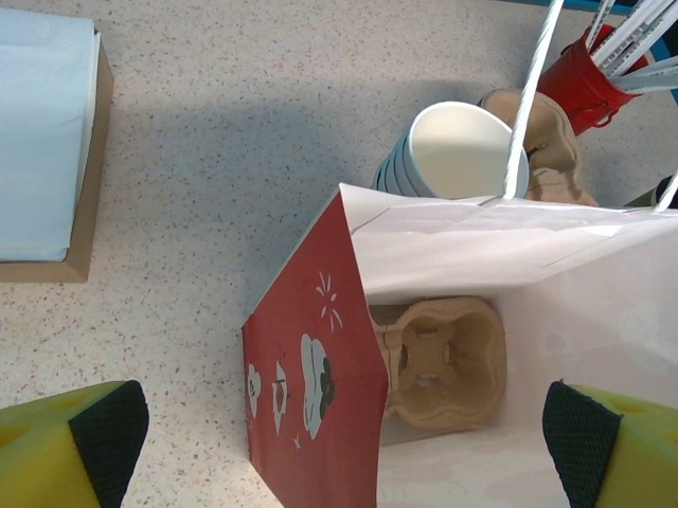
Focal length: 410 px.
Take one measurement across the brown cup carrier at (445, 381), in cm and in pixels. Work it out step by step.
Real size: about 10.9 cm
Edge pixels: (435, 300), (451, 429)
Size in the image = sqrt((451 - 435)^2 + (429 - 300)^2) = 130 px
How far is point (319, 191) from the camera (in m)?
0.422
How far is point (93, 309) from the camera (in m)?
0.329
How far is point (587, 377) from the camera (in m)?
0.274
